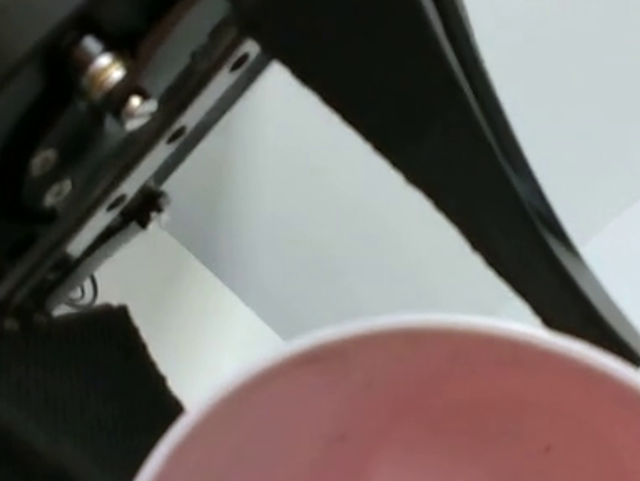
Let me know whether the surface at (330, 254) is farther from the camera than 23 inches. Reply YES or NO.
YES

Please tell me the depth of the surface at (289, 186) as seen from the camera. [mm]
963 millimeters

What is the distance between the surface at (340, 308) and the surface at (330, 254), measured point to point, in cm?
5.9 centimeters

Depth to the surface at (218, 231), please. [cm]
98.6 centimeters

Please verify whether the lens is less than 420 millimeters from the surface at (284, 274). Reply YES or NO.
NO

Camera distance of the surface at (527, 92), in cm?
83.8 centimeters

